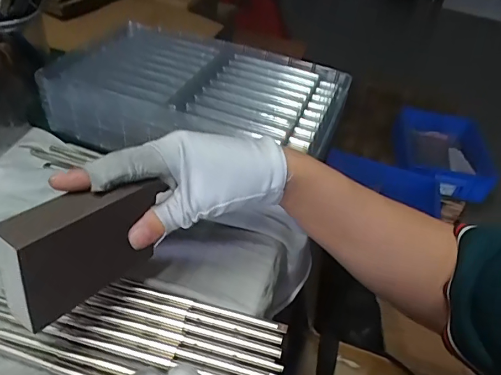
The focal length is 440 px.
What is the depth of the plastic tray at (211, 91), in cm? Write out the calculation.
Opposite edges: (35, 81), (348, 89)
True span ≈ 34.3 cm
Span in pixels = √((348 - 35)² + (89 - 81)²) = 313 px
Depth = focal length · true span / span in pixels = 440 · 34.3 / 313 = 48.2 cm
